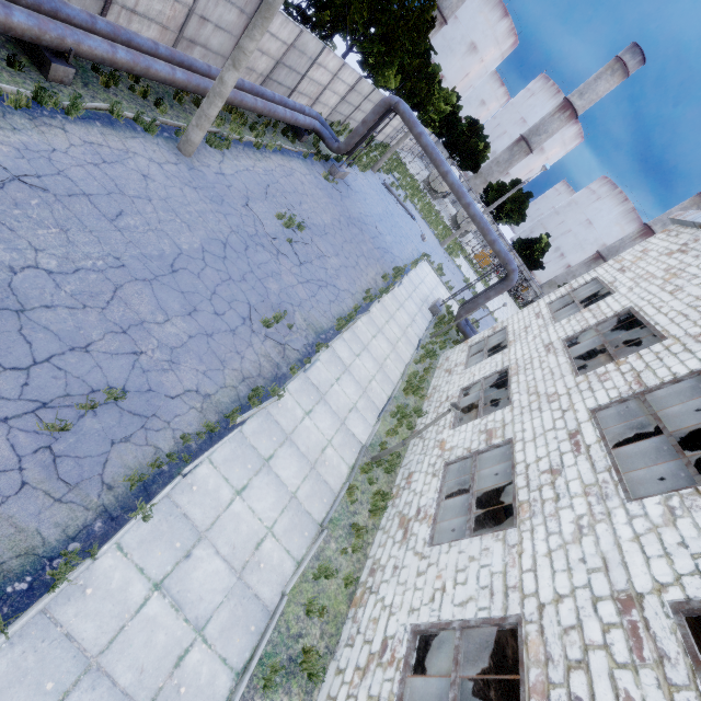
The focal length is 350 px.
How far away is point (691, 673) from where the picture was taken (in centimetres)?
371

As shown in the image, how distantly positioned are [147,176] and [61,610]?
9863 mm

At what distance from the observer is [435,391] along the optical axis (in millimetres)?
15461

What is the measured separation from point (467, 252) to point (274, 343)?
3744 cm

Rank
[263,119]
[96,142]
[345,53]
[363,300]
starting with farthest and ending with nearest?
[345,53], [263,119], [363,300], [96,142]

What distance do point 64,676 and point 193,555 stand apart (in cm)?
194

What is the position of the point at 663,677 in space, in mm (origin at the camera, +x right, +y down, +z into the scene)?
(3403, 3558, 3814)

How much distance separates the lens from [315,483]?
875 cm

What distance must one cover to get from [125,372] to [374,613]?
6903mm

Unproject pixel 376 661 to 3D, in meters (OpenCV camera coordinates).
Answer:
(0.46, 5.52, 6.23)

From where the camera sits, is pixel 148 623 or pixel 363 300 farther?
pixel 363 300

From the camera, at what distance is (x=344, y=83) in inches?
935

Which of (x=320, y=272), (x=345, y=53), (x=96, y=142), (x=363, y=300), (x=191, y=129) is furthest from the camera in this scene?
(x=345, y=53)

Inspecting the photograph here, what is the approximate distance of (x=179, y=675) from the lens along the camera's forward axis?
5156 mm

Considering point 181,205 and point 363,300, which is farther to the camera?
point 363,300

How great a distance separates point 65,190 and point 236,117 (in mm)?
9924

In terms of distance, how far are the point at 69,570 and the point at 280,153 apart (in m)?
17.7

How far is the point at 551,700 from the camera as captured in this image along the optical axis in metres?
4.25

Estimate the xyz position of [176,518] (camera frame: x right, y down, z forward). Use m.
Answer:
(-3.04, 2.94, 6.14)

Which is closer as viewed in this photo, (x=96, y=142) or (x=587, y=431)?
(x=587, y=431)

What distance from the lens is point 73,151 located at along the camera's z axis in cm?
835

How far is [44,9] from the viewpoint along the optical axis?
27.5 ft

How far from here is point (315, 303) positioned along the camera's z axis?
504 inches
